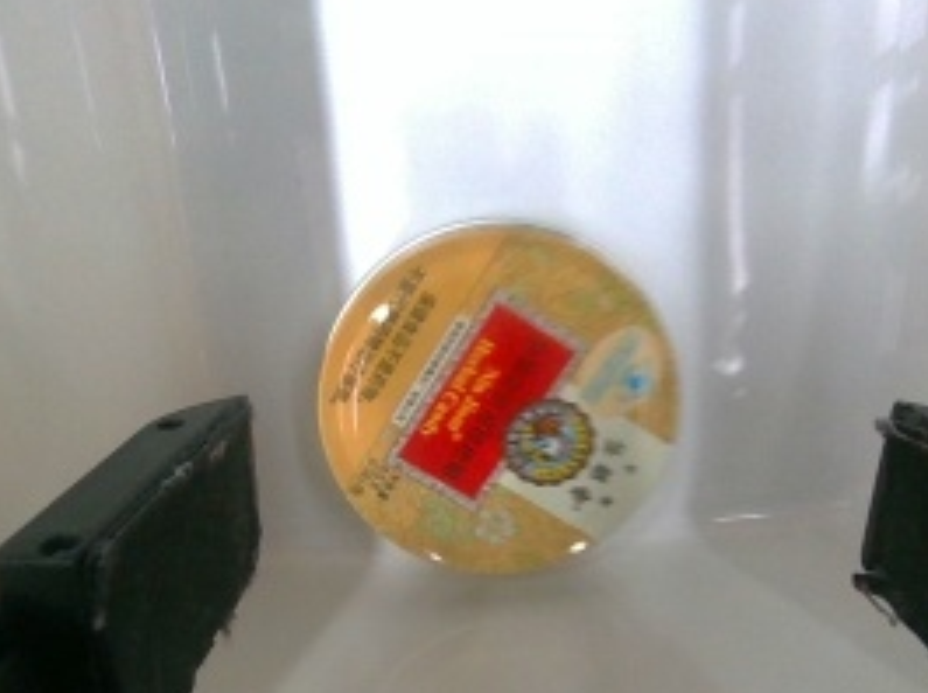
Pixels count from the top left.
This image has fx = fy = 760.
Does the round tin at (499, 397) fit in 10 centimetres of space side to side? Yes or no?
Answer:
yes
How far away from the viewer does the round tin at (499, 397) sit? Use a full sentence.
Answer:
From the lens, the round tin at (499, 397) is about 14.2 centimetres away.
